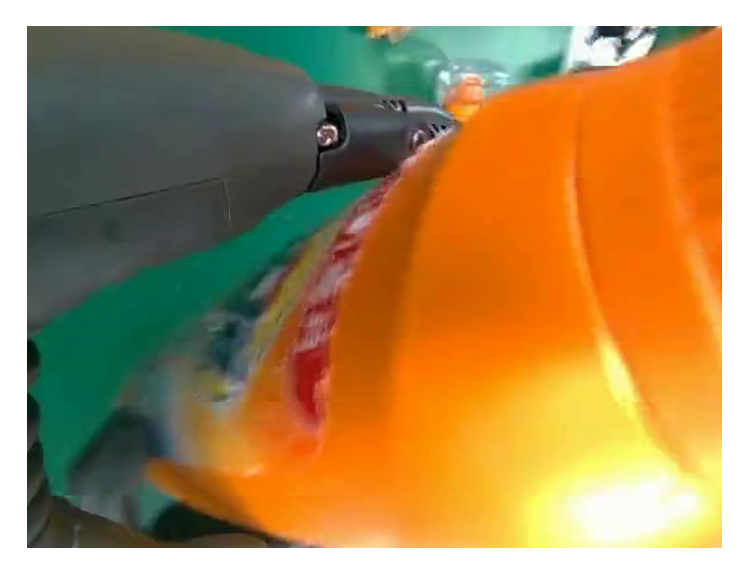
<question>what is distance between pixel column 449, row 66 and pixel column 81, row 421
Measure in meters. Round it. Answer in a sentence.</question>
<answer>The real-world distance between pixel column 449, row 66 and pixel column 81, row 421 is approximately 0.46 metres.</answer>
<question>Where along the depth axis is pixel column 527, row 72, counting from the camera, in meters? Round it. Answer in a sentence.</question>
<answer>Seen from the camera, pixel column 527, row 72 lies at a depth of 0.68 metres.</answer>
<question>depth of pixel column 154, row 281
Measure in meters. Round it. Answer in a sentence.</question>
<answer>The depth of pixel column 154, row 281 is 0.33 metres.</answer>
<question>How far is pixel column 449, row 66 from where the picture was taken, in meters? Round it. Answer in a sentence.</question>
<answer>As far as I can tell, pixel column 449, row 66 is 0.52 metres from the camera.</answer>
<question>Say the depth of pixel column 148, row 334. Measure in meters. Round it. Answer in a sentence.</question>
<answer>The distance from the camera to pixel column 148, row 334 is 0.34 metres.</answer>
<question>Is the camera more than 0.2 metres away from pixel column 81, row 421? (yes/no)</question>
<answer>yes</answer>
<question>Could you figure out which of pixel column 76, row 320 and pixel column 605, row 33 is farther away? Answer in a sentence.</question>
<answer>Of pixel column 76, row 320 and pixel column 605, row 33, the camera is farther from pixel column 605, row 33.</answer>
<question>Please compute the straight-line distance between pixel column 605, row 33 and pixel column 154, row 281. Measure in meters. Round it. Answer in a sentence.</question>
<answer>The straight-line distance between pixel column 605, row 33 and pixel column 154, row 281 is 0.75 metres.</answer>
